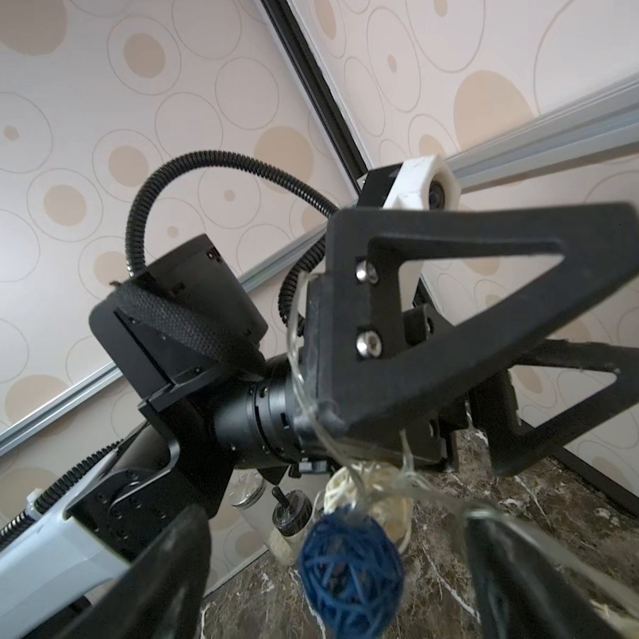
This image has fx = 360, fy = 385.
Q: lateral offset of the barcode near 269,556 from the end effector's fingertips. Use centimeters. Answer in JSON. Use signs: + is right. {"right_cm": null}
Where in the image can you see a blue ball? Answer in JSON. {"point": [349, 570]}
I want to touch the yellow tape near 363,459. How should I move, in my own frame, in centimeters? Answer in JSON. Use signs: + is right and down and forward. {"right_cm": null, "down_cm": null, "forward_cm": null}
